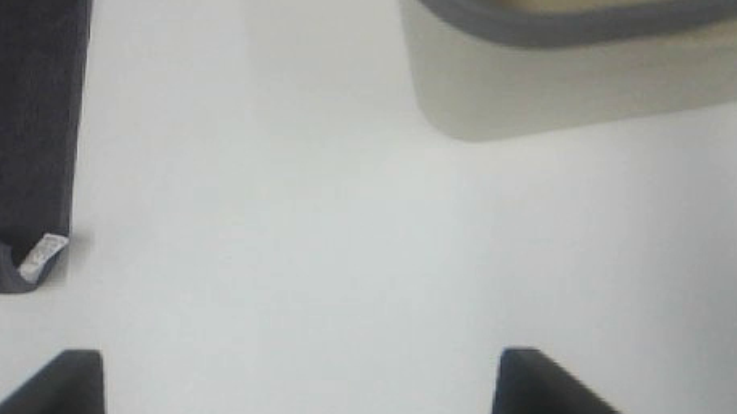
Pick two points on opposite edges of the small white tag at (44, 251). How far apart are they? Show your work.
Real size ≈ 2.9 cm
Edges: (23, 278), (58, 236)
Size in pixels = √((58 − 23)² + (278 − 236)²) = 55 px
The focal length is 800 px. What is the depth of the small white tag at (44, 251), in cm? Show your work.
Distance = focal length × real size ÷ size in pixels = 800 × 2.9 ÷ 55 = 42.2 cm
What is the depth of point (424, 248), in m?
0.43
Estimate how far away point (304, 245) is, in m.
0.43
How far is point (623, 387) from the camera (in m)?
0.40
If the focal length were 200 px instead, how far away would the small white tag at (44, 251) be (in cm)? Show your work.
Distance = focal length × real size ÷ size in pixels = 200 × 2.9 ÷ 55 = 10.5 cm
